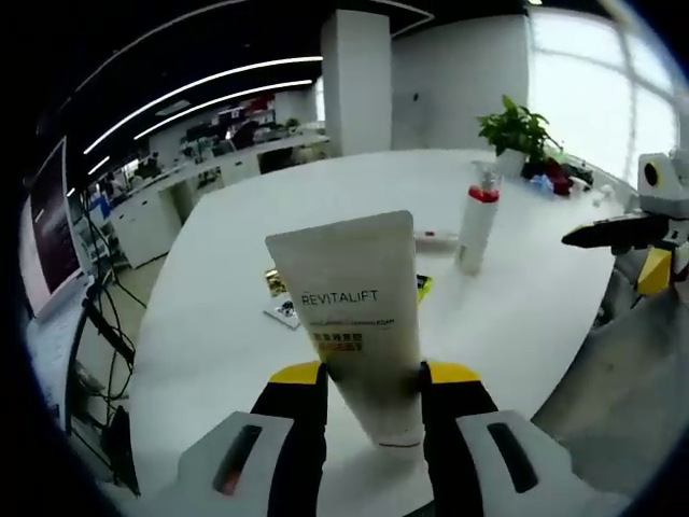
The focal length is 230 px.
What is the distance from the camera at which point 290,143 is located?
7.053 ft

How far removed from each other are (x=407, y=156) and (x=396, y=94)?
2655 mm

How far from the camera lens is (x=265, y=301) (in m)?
0.302

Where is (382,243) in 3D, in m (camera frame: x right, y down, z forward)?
(0.005, -0.007, 0.075)

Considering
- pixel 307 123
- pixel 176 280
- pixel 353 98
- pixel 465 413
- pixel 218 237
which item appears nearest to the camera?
pixel 465 413

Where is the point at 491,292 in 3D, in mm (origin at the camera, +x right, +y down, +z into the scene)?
(180, 39, 293)

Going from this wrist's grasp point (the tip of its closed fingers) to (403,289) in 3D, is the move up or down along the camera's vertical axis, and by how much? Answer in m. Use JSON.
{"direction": "up", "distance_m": 0.042}

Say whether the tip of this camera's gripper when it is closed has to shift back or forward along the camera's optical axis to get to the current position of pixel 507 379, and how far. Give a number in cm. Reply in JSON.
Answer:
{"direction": "forward", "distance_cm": 6.4}

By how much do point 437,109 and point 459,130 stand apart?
1.437 feet

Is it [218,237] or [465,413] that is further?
[218,237]

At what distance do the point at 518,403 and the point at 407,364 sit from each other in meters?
0.183

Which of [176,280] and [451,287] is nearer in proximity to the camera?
[451,287]

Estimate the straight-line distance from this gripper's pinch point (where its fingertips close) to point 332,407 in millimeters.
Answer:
109

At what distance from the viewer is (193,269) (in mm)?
371

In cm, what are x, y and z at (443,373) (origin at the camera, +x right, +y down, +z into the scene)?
(3.4, 4.7, 8.8)

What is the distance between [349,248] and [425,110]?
3.273m

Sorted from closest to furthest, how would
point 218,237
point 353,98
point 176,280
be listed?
point 176,280 → point 218,237 → point 353,98

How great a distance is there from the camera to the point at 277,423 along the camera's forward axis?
2.16 inches

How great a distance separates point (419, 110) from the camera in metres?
2.566

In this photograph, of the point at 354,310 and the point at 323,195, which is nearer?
the point at 354,310

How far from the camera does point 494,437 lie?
47 mm

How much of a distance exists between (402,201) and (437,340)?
0.397m

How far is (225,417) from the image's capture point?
164 mm

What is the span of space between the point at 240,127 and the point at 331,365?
3.665m

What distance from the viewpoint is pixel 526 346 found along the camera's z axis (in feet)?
0.707

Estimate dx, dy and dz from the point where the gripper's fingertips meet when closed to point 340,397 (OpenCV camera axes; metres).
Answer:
(-0.023, 0.079, 0.070)

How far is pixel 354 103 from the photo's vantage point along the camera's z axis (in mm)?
2193
